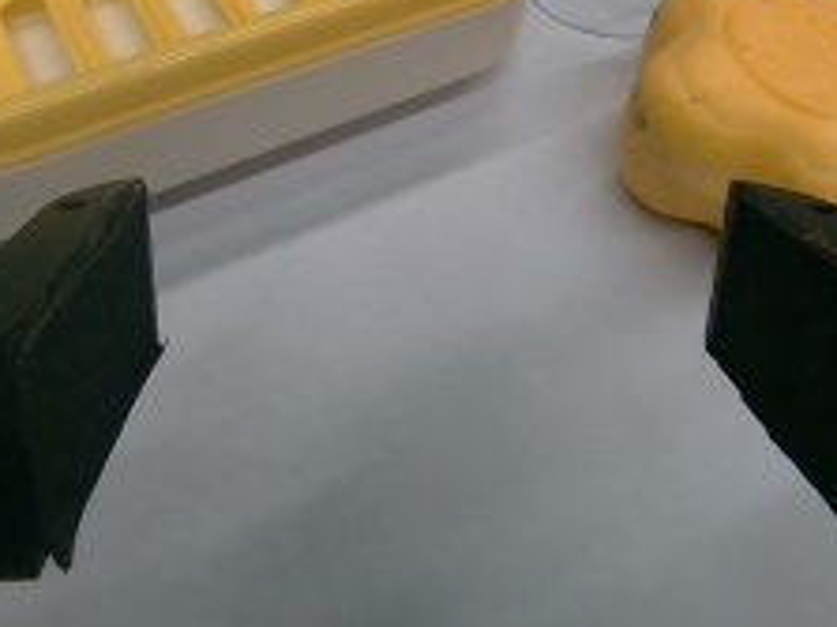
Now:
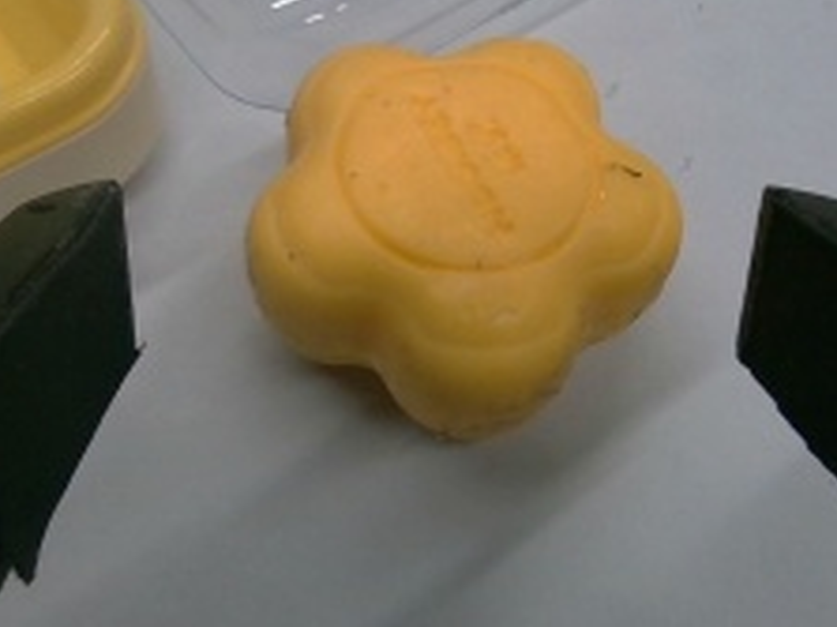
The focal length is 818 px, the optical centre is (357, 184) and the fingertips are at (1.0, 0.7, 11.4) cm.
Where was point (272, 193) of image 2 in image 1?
[668, 55]
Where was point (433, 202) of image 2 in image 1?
[813, 72]
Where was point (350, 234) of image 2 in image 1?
[745, 87]
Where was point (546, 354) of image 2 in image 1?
out of view
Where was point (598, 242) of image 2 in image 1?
out of view
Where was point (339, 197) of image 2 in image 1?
[732, 60]
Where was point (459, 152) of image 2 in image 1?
[829, 42]
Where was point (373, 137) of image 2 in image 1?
[755, 22]
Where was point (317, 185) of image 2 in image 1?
[710, 51]
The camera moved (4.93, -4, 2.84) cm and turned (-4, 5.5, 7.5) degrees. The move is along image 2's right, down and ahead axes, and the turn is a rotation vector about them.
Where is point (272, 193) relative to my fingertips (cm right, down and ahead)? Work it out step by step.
Match in image 1: (668, 55)
Lens distortion: small
Without the rotation = (668, 55) rotated by (4, -5.5, -7.5) degrees = (562, -33)
Parallax in x = 562 - 272 = 290 px
Pixels from centre = 562 - 357 = 205 px
Depth = (focal length * move right - pixels from centre * move ahead) / parallax = (818 * 4.93 - 205 * 2.84) / 290 = (4032.74 - 582.2) / 290 = 3450.54 / 290 = 11.9 cm
Right of the camera = (x - centre x) * depth / focal length = (272 - 357) * 11.9 / 818 = -1.2 cm
Down from the camera = (y - centre y) * depth / focal length = (193 - 184) * 11.9 / 818 = 0.1 cm
From the fingertips = (right, down, depth) - fingertips = (-1.2, 0.1, 11.9) - (1.0, 0.7, 11.4) = (-2.2, -0.6, 0.5) cm
Would the fingertips close on that exact spot? maybe
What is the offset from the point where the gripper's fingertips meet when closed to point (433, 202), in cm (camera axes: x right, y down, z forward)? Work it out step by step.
Match in image 1: (813, 72)
Lens distortion: small
Without the rotation = (813, 72) rotated by (4, -5.5, -7.5) degrees = (700, -32)
Parallax in x = 700 - 433 = 267 px
Pixels from centre = 700 - 357 = 343 px
Depth = (focal length * move right - pixels from centre * move ahead) / parallax = (818 * 4.93 - 343 * 2.84) / 267 = (4032.74 - 974.12) / 267 = 3058.62 / 267 = 11.5 cm
Right of the camera = (x - centre x) * depth / focal length = (433 - 357) * 11.5 / 818 = 1.1 cm
Down from the camera = (y - centre y) * depth / focal length = (202 - 184) * 11.5 / 818 = 0.3 cm
From the fingertips = (right, down, depth) - fingertips = (1.1, 0.3, 11.5) - (1.0, 0.7, 11.4) = (0.1, -0.4, 0.1) cm
Would the fingertips close on that exact spot? yes
